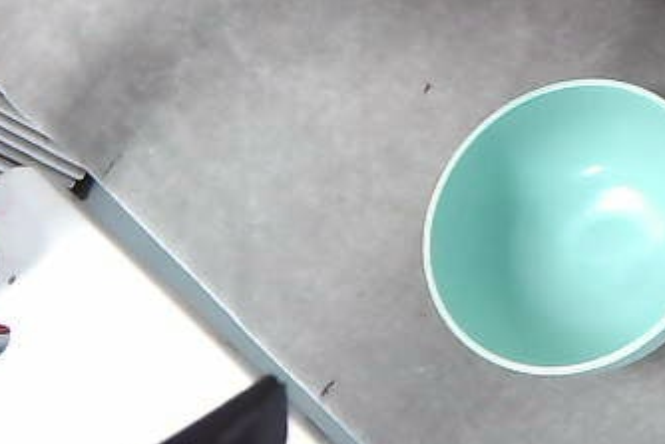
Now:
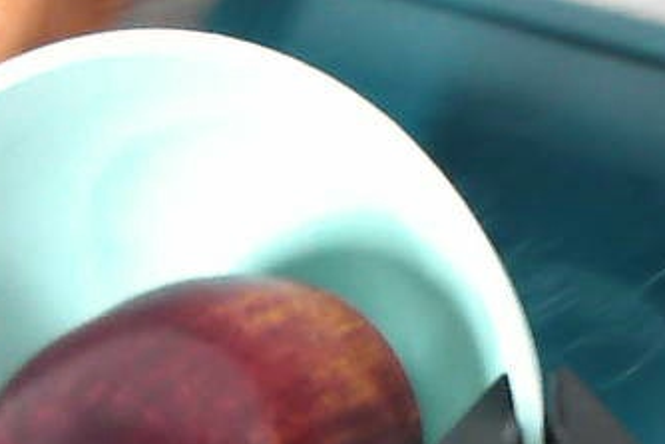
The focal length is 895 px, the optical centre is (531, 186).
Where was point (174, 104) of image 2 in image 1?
out of view
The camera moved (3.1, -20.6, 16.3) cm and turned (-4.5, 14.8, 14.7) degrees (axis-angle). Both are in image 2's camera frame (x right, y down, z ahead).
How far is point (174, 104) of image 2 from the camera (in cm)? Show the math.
In image 1: out of view, so can't triangulate
Depth ≈ 13.9 cm
